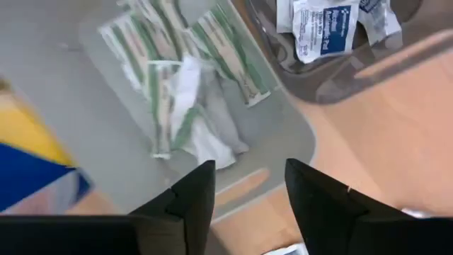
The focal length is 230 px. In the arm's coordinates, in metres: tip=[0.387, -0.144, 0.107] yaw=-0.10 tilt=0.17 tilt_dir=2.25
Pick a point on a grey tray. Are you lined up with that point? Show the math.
Grey tray: at (284, 134)
Going straight down, the gripper lands at: (253, 123)
Offset right in the image ≈ 0.028 m
Offset up in the image ≈ -0.009 m
Image right, in the arm's axes = (cos(yaw), sin(yaw)) = (cos(-0.10), sin(-0.10)) = (0.995, -0.100)
Image up, in the arm's axes = (-sin(yaw), cos(yaw)) = (0.100, 0.995)
Move = offset right * image right + offset up * image up = 0.028 * (0.995, -0.100) + (-0.009) * (0.100, 0.995) = (0.027, -0.012) m
Goal = tip + move = (0.387, -0.144) + (0.027, -0.012) = (0.414, -0.156) m
Distance to move = sqrt(0.027^2 + (-0.012)^2) = 0.030 m
Lined up (within 0.02 m)? 0.030 >= 0.02, so no
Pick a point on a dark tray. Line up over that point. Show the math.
Dark tray: at (333, 78)
Going straight down, the gripper lands at: (253, 123)
Offset right in the image ≈ 0.066 m
Offset up in the image ≈ 0.041 m
Image right, in the arm's axes = (cos(yaw), sin(yaw)) = (cos(-0.10), sin(-0.10)) = (0.995, -0.100)
Image up, in the arm's axes = (-sin(yaw), cos(yaw)) = (0.100, 0.995)
Move = offset right * image right + offset up * image up = 0.066 * (0.995, -0.100) + 0.041 * (0.100, 0.995) = (0.070, 0.034) m
Goal = tip + move = (0.387, -0.144) + (0.070, 0.034) = (0.457, -0.110) m
Distance to move = sqrt(0.070^2 + 0.034^2) = 0.078 m
Lined up before moving (within 0.02 m)? 0.078 >= 0.02, so no
